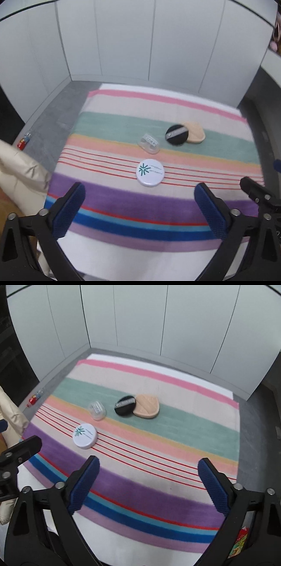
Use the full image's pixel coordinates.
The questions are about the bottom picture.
Operator: Check whether the black round puff at (125, 405) measures more than 2 cm from side to side.
Robot: yep
Operator: What's the depth to the beige puff at (147, 405)? Measure in cm.
Robot: 30.0 cm
Operator: How much distance separates the camera from the black round puff at (125, 405)? Measure in cm.
Robot: 29.3 cm
